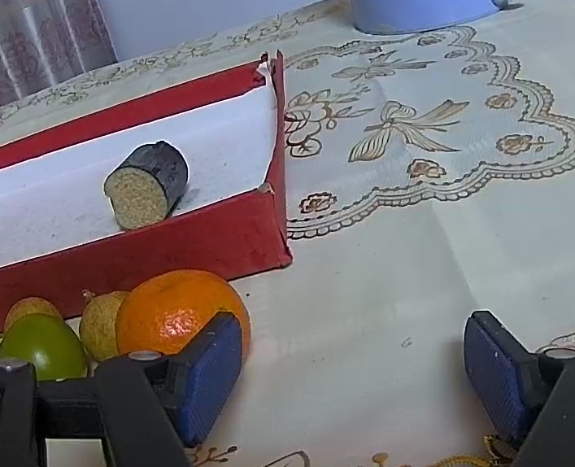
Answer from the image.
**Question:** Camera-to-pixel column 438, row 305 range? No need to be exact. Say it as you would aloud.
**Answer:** Nineteen centimetres.

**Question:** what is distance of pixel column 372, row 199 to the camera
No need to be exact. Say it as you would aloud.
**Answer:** Twenty-seven centimetres.

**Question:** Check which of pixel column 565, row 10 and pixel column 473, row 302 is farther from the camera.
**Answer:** Pixel column 565, row 10.

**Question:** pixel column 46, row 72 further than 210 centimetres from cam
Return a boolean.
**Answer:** False

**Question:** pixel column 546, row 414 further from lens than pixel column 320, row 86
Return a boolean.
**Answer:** False

